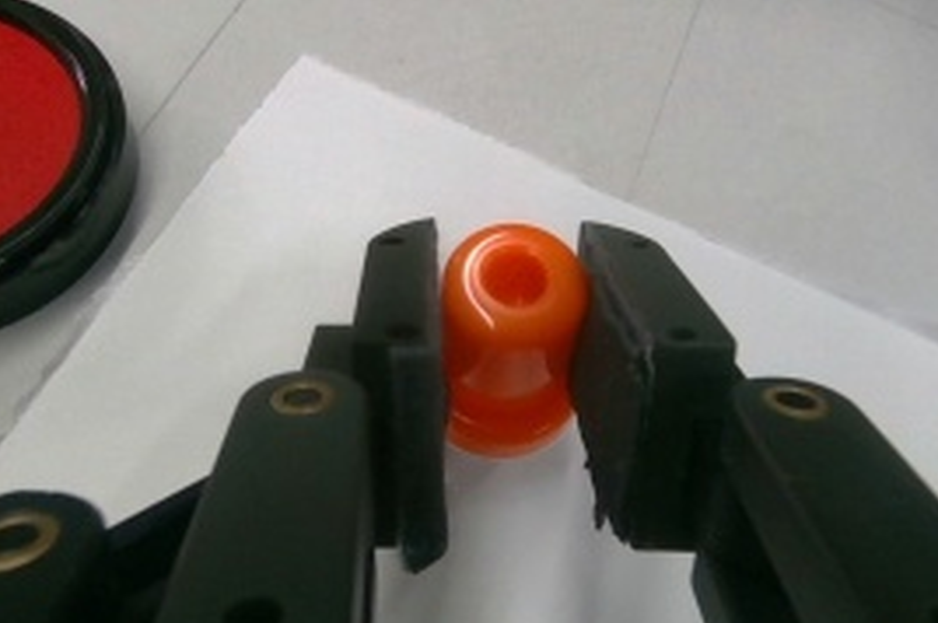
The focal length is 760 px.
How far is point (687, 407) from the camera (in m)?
0.08
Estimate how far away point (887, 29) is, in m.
0.19
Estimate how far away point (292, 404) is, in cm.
7.6
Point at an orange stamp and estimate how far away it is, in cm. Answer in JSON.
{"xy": [512, 341], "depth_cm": 10.0}
